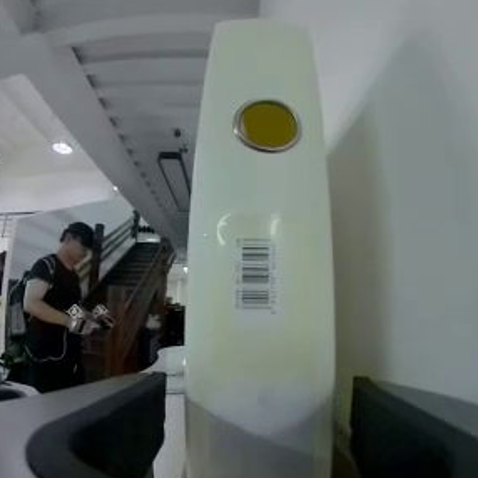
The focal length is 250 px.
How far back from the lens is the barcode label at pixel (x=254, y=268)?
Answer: I'd estimate 10.1 centimetres.
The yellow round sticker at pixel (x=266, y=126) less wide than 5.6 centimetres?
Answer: Yep
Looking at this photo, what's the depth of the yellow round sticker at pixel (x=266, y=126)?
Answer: Looks like 11.5 centimetres.
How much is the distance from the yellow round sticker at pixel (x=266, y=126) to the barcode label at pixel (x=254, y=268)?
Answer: 6.9 centimetres or so.
